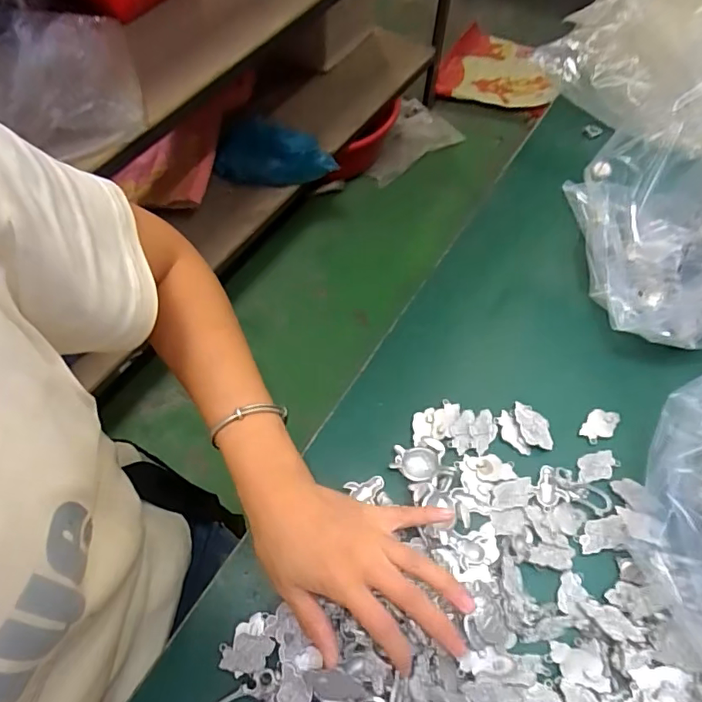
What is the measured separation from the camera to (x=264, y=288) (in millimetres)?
1312

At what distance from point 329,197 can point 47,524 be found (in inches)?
54.54

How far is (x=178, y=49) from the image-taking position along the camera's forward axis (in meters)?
0.894

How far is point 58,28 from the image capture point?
0.842 metres

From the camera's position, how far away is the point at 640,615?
352mm

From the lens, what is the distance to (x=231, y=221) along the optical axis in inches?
47.46

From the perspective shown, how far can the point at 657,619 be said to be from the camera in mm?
346

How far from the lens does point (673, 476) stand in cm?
35.1

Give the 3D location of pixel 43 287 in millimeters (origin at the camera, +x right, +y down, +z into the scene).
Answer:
(-146, -30, 232)

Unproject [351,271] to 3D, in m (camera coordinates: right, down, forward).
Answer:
(-0.005, -0.215, 1.427)

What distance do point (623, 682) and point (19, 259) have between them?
41.5 cm

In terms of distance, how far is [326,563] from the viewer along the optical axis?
32.0cm

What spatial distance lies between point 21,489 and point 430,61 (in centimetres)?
158.2

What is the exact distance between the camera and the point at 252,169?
48.83 inches

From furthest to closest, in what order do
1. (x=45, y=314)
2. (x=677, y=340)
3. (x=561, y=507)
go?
(x=677, y=340), (x=561, y=507), (x=45, y=314)

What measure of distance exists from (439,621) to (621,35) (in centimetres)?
62.6

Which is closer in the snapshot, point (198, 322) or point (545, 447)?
point (198, 322)

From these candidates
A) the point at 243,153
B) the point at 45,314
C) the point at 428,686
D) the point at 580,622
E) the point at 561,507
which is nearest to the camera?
the point at 45,314

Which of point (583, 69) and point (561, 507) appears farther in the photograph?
point (583, 69)

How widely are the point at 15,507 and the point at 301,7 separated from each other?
0.899 meters

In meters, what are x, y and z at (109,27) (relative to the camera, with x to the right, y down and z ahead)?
(-0.422, -0.561, 0.888)

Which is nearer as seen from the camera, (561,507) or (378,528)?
(378,528)

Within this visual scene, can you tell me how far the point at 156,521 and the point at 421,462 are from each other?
23.8 cm
